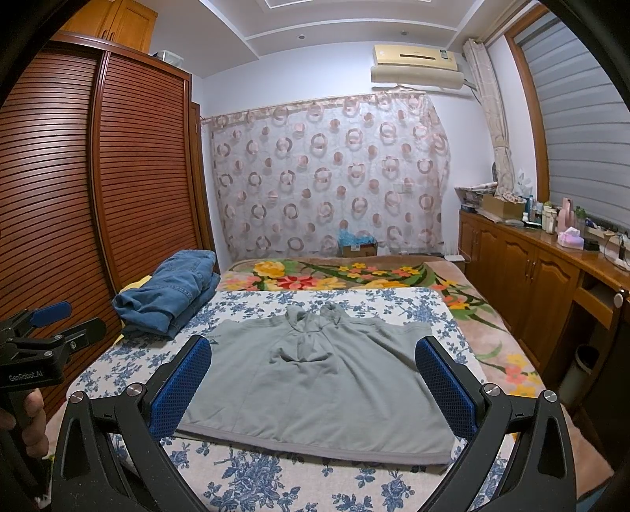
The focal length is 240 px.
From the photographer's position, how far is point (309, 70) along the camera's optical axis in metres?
1.709

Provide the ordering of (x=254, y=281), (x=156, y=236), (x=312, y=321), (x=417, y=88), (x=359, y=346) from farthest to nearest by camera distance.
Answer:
1. (x=417, y=88)
2. (x=254, y=281)
3. (x=156, y=236)
4. (x=312, y=321)
5. (x=359, y=346)

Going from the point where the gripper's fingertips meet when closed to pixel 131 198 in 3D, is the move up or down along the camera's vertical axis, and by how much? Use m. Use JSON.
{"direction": "up", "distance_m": 0.358}

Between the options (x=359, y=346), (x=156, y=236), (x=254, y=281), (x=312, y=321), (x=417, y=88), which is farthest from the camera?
(x=417, y=88)

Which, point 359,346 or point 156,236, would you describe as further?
point 156,236

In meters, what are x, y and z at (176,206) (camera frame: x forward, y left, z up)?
(1.182, 0.769, 0.353)

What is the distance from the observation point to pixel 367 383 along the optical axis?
0.280 meters

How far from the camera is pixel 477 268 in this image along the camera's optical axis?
1.681 meters

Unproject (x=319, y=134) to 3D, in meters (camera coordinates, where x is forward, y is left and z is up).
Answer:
(1.907, -0.036, 1.172)

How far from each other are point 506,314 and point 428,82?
6.370 ft

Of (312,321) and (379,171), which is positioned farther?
(379,171)

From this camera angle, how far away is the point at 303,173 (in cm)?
205.3

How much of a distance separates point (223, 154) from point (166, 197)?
124.4cm

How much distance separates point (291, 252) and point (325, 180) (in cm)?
73.9

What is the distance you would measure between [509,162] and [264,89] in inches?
88.93

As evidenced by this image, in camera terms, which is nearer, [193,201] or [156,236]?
[156,236]

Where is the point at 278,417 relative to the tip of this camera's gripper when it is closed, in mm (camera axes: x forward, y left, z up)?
(119, 44, -136)

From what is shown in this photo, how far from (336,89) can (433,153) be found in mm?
1022

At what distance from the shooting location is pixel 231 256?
2452 mm

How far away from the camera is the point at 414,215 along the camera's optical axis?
78.94 inches

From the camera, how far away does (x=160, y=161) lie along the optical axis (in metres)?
0.996

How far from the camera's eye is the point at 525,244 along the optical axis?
3.475 ft

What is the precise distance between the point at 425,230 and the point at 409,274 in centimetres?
97.4

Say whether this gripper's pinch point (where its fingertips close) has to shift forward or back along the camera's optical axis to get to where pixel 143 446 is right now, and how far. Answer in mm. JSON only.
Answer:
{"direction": "back", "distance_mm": 90}

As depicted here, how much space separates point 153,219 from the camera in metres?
1.004

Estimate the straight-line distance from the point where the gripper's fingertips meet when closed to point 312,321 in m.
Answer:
0.322

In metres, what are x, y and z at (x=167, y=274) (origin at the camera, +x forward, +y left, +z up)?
(0.472, 0.326, -0.010)
